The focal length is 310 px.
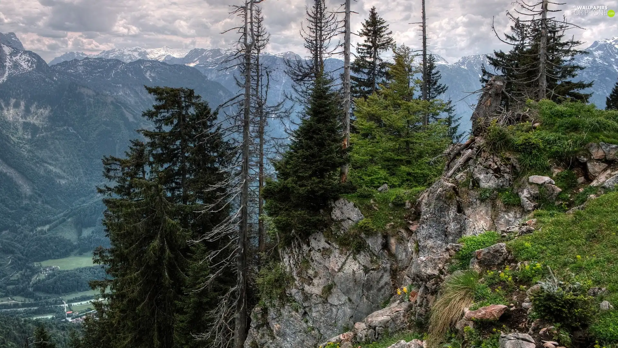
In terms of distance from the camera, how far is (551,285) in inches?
185

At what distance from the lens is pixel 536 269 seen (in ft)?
18.3

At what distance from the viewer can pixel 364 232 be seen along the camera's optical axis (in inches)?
485

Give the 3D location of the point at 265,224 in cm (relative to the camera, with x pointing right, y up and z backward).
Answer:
(-273, -317, -1984)

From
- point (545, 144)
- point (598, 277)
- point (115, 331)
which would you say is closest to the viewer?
point (598, 277)

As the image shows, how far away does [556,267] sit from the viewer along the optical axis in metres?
5.52

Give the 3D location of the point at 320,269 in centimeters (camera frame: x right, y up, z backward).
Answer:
(46, -381, -1254)

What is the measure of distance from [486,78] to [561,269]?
91.3 ft

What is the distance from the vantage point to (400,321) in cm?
744

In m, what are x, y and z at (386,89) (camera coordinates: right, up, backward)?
(4.54, 4.97, -18.45)

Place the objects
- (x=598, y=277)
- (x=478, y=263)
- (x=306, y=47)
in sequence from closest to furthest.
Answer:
(x=598, y=277) < (x=478, y=263) < (x=306, y=47)

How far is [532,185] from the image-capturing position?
353 inches

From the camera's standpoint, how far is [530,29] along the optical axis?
54.9 ft

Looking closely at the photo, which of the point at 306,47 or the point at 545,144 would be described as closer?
the point at 545,144

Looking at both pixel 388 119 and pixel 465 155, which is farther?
pixel 388 119

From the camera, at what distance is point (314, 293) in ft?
40.5

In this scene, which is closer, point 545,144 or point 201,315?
point 545,144

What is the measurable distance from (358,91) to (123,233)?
65.4 ft

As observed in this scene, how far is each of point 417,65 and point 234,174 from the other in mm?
13717

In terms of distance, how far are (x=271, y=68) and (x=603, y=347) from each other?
17.9m

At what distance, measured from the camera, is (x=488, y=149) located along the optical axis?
10.1m

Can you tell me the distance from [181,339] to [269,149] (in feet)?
34.2

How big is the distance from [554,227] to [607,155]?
3.90 m
